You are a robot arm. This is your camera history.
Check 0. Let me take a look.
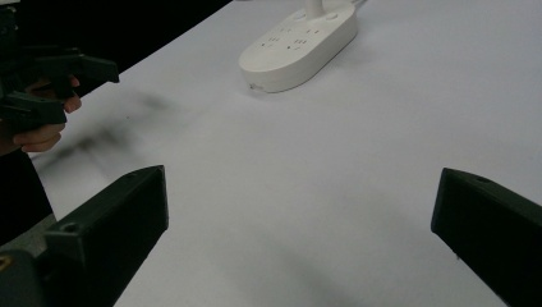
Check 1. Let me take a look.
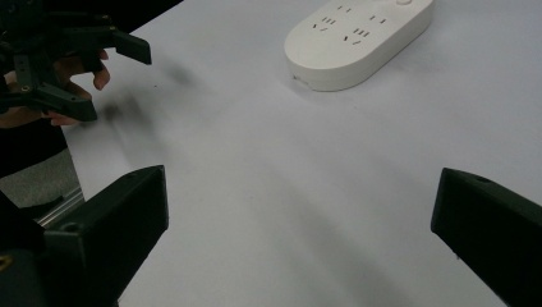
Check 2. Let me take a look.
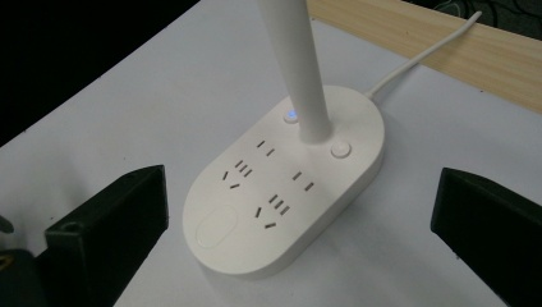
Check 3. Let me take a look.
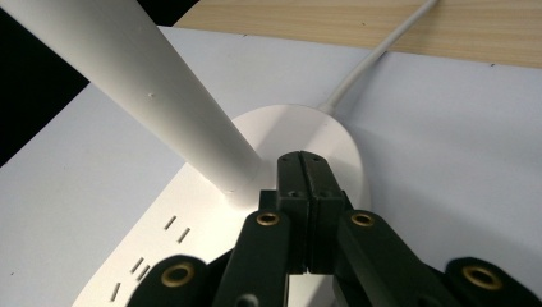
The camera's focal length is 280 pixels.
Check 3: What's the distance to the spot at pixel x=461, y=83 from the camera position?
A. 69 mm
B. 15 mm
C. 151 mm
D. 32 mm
C.
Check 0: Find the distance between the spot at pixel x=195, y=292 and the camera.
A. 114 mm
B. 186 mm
B.
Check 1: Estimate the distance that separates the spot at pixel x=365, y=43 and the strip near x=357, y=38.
11 mm.
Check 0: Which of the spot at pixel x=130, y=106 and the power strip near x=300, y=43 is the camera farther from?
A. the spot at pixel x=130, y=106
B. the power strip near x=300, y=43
A.
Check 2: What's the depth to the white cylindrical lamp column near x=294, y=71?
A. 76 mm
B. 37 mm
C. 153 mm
C.
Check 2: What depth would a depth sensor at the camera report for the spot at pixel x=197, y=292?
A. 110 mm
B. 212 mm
B.
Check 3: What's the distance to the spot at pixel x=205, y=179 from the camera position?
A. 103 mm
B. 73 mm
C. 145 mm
C.
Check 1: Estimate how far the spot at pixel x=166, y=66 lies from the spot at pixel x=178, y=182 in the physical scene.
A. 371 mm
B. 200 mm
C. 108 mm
B.
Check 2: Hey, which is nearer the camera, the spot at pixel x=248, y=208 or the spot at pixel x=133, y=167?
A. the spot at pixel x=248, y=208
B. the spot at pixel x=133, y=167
A.
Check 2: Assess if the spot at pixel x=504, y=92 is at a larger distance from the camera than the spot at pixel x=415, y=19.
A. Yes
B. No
B.
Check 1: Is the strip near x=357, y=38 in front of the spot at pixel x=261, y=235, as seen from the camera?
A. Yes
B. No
B.
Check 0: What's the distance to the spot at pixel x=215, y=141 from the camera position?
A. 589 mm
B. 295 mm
B.
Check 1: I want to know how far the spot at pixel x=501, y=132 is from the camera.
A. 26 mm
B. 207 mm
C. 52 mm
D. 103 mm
B.
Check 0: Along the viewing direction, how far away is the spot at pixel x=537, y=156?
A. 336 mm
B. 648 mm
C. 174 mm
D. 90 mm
C.
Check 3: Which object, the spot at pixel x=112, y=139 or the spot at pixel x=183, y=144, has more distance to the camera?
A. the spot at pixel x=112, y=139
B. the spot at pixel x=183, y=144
A.
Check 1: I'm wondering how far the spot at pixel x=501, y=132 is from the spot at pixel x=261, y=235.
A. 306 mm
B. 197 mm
B.
